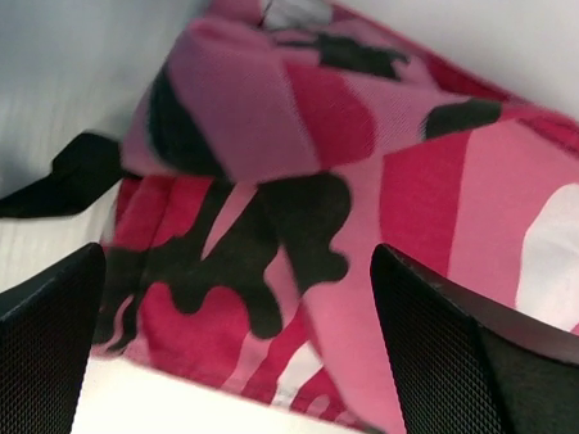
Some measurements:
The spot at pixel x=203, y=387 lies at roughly 10.0 in from the camera.
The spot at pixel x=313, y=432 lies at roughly 10.8 in from the camera.
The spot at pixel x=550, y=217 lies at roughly 9.5 in from the camera.
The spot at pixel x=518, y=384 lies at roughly 3.0 in from the camera.
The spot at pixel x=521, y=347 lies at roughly 3.2 in from the camera.
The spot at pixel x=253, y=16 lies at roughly 7.2 in from the camera.
